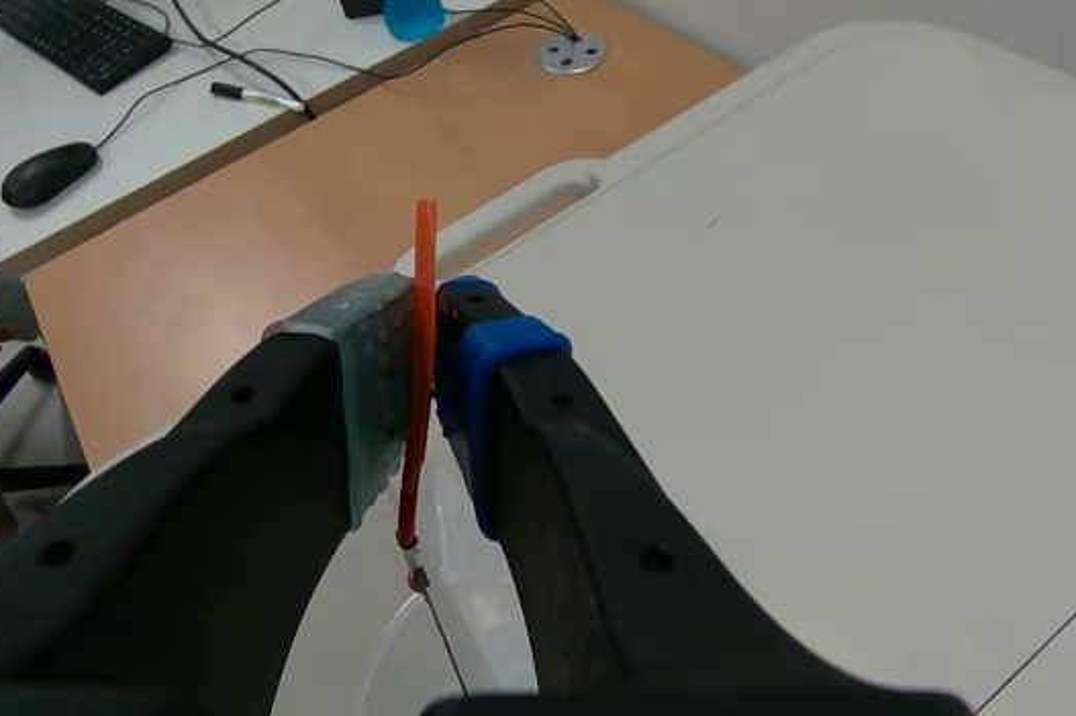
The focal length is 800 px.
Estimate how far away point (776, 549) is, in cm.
28.2
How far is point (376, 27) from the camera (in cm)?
94.1
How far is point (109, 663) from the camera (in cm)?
6.1
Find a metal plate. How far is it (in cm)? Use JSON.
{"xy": [562, 58], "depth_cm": 85.7}
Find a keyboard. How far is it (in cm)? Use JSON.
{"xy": [90, 39], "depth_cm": 101.1}
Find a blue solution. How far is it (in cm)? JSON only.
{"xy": [413, 9], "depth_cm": 90.2}
